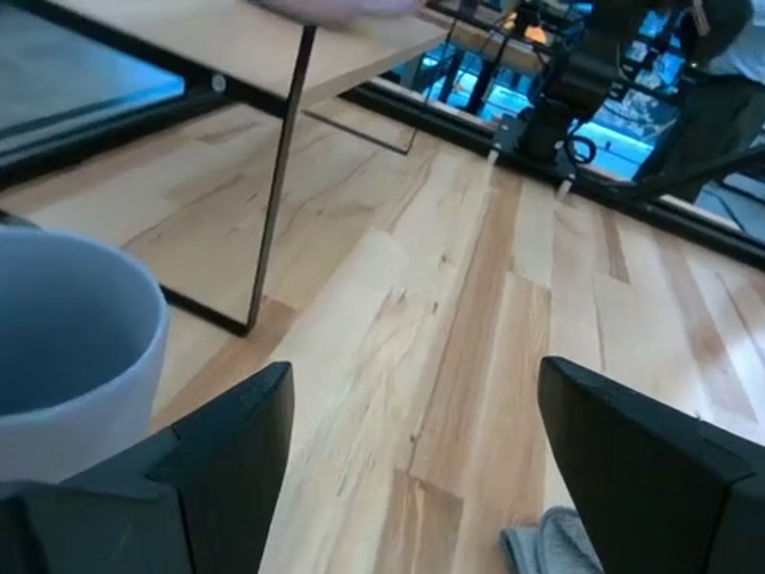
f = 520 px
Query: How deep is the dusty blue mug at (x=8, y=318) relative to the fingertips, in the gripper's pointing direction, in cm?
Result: 8.3 centimetres.
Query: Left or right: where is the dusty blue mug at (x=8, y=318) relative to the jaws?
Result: Left.
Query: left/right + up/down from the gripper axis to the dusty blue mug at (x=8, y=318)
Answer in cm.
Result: 14.7 centimetres to the left and 2.0 centimetres down.
